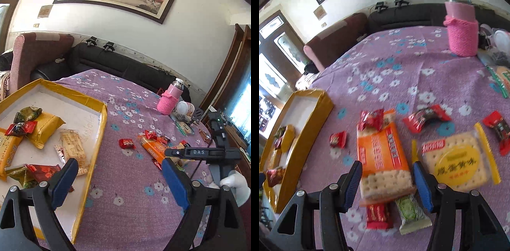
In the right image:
(1) Roughly how far is pixel (362,50) from the desk near (422,64) in the actual scene? In millimeters, please. Just the number.
Solution: 292
(2) Let me know whether the red bar near (378,214) is farther from the camera than 50 mm. True or false?
Solution: true
(3) Between pixel (416,35) and pixel (412,194), what's the distance? In millimeters, please. Just the number.
Solution: 473
(4) Calculate the distance from the green-white sachet near (411,212) to the orange cracker pack near (382,154). In millimeters, please. Just the number.
Solution: 72
(5) What's the camera's distance to the desk near (422,64)? In millimeters, please. Just the number.
Solution: 220
